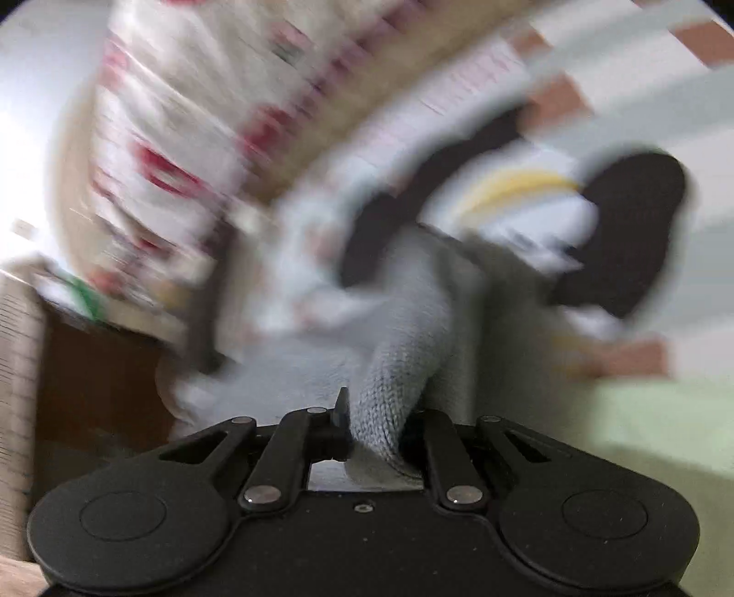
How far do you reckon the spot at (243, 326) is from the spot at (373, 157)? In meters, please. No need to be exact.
approx. 0.43m
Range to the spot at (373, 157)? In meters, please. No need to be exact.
approx. 0.47m
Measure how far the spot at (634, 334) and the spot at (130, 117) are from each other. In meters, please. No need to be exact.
approx. 0.91m
